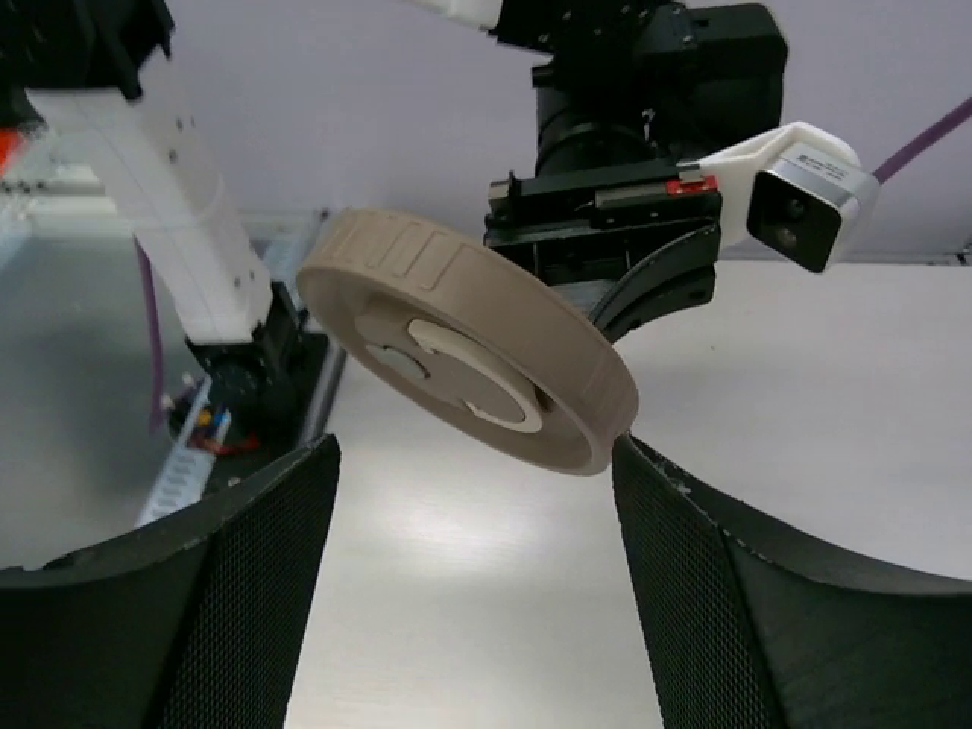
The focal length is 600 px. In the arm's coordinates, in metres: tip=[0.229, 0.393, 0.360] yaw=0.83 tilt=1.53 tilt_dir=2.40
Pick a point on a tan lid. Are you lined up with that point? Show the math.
Tan lid: at (386, 258)
Where the gripper would land if lowered vertically: (470, 692)
Error right in the picture ≈ -0.022 m
Error up in the picture ≈ 0.040 m
Picture right, in the arm's axes = (cos(yaw), sin(yaw)) = (cos(0.83), sin(0.83)) = (0.675, 0.738)
Picture up, in the arm's axes = (-sin(yaw), cos(yaw)) = (-0.738, 0.675)
Move = error right × picture right + error up × picture up = -0.022 × (0.675, 0.738) + 0.040 × (-0.738, 0.675) = (-0.044, 0.011) m
Goal = tip + move = (0.229, 0.393) + (-0.044, 0.011) = (0.185, 0.404) m
Length of the move = √((-0.044)² + 0.011²) = 0.045 m
Lined up (within 0.02 m)? 0.045 ≥ 0.02, so no
